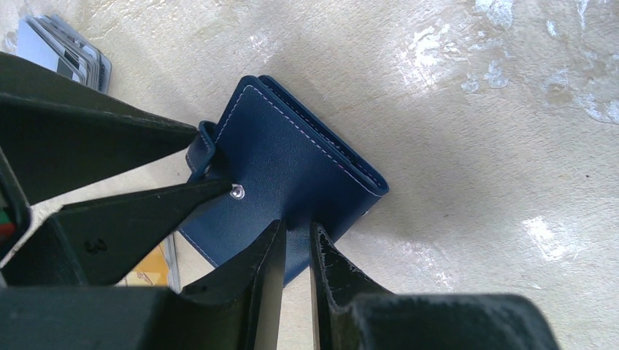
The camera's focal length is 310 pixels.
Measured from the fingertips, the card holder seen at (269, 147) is 4.1 cm away.
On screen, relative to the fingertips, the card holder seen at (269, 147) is higher.
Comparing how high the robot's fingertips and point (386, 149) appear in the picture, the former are lower.
